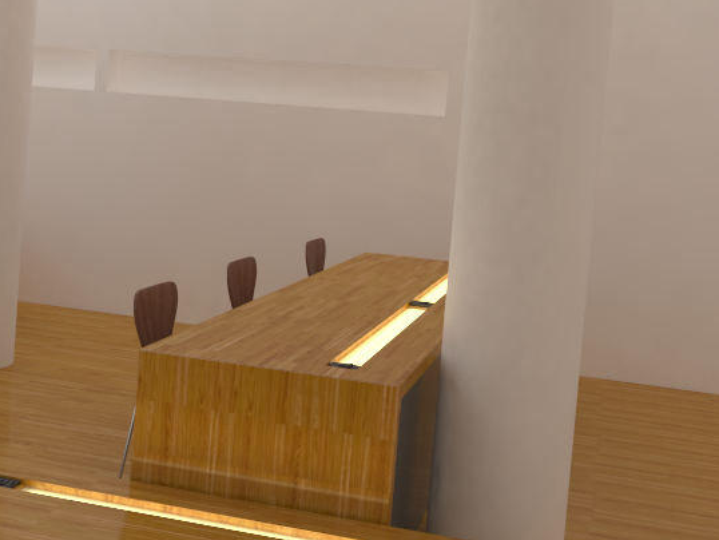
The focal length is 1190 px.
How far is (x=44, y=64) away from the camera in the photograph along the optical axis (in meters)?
7.53

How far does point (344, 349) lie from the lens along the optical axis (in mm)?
3683

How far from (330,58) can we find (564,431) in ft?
12.2

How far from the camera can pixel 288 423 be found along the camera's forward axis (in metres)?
3.33

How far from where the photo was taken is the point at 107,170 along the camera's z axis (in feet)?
23.9

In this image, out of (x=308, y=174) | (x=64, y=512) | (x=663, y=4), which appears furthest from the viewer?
(x=308, y=174)

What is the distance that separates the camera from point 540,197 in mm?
3552

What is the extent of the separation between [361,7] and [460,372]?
3.65 metres

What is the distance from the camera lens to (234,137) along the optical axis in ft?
23.2

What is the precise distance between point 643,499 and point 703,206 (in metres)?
2.45

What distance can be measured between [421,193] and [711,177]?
1565mm

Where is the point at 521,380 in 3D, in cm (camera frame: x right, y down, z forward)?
(48, 32, 362)

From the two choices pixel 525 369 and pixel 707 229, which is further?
pixel 707 229

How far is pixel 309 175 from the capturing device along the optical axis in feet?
23.0

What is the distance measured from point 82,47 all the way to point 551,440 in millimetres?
4636

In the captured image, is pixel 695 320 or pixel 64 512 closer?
pixel 64 512

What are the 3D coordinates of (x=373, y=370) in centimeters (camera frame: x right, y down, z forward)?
(4, 28, 341)

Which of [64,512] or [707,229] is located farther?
[707,229]

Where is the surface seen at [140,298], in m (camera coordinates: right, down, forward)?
(-0.73, 0.10, 3.94)

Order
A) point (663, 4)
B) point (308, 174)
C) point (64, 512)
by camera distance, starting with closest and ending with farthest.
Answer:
point (64, 512) < point (663, 4) < point (308, 174)

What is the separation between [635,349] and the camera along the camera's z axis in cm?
672

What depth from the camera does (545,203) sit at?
3.56m

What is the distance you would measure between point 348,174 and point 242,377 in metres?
3.72
